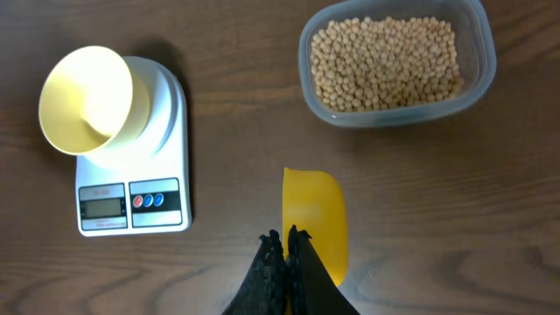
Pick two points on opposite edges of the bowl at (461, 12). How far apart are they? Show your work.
Physical size ≈ 16.3 cm
Edge pixels: (298, 63), (496, 63)
Size in the image = 496 - 298 = 198 px
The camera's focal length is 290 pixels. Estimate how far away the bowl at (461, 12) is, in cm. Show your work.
Distance = focal length * physical size / size in the image = 290 * 16.3 / 198 = 23.9 cm
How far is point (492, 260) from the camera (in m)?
0.27
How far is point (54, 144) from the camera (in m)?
0.29
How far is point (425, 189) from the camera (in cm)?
29.2
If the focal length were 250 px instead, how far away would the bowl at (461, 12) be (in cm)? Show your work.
Distance = focal length * physical size / size in the image = 250 * 16.3 / 198 = 20.6 cm
